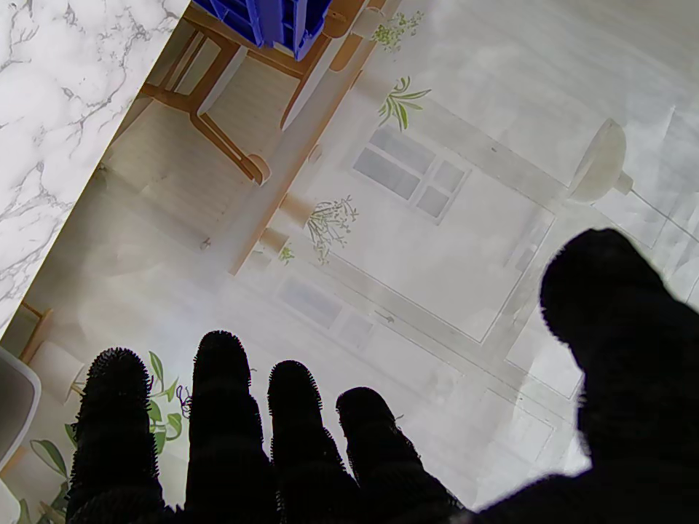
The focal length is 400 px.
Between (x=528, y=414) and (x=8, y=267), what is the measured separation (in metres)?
0.68

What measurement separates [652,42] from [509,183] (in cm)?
33.8

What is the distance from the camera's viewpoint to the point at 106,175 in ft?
1.79

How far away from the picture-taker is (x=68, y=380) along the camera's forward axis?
0.51 m

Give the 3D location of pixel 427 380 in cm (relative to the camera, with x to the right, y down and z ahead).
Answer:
(11.1, 17.3, 58.2)

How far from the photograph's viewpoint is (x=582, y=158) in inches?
24.31

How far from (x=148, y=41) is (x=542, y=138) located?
538mm

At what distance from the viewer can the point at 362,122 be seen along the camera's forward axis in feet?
1.95

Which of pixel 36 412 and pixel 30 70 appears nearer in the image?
pixel 30 70

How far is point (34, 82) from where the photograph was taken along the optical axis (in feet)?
0.88

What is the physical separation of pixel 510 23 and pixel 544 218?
30.3 cm

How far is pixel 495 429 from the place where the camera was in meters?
0.59

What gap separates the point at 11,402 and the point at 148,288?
9.40 inches

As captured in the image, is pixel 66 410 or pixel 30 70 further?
pixel 66 410

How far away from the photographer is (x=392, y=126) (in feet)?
1.95

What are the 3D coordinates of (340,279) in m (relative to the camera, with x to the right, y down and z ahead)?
(-0.014, 0.027, 0.587)

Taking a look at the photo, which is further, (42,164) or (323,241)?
(323,241)

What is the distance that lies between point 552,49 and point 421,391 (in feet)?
1.82

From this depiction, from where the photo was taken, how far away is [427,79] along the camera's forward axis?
598 millimetres

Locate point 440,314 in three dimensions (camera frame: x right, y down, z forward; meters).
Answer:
(0.131, 0.077, 0.589)

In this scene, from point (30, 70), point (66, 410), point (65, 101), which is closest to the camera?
point (30, 70)

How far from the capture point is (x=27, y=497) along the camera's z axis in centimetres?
51.8

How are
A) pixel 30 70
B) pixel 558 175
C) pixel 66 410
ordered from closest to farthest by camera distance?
pixel 30 70 < pixel 66 410 < pixel 558 175
